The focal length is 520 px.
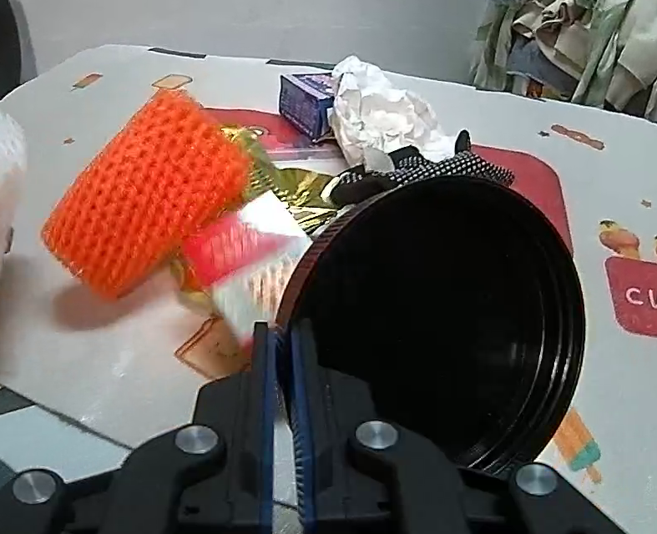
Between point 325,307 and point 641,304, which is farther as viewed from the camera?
point 641,304

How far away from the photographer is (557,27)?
0.781 meters

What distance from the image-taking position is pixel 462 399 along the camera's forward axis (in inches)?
6.27

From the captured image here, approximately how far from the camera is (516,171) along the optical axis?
16.54 inches

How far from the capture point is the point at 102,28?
1.147m

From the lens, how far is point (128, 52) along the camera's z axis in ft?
2.102

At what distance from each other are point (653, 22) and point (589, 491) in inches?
29.74

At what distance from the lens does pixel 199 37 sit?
3.864 ft

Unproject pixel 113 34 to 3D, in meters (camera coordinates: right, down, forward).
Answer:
(-0.556, -0.603, 1.161)

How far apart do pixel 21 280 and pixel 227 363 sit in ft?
0.524

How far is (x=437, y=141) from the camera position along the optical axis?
15.88 inches

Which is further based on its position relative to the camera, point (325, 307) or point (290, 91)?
point (290, 91)

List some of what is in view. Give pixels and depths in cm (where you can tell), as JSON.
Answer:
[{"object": "orange foam net", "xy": [144, 195]}, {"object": "blue box", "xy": [307, 103], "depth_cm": 43.3}, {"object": "round black lid", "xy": [445, 320], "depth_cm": 15.7}]

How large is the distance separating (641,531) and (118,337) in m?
0.291

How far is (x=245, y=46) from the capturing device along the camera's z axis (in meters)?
1.195

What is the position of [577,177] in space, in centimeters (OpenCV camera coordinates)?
(22.3, -7.4, 41.6)

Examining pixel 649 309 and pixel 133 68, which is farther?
pixel 133 68

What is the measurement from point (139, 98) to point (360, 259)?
18.53 inches
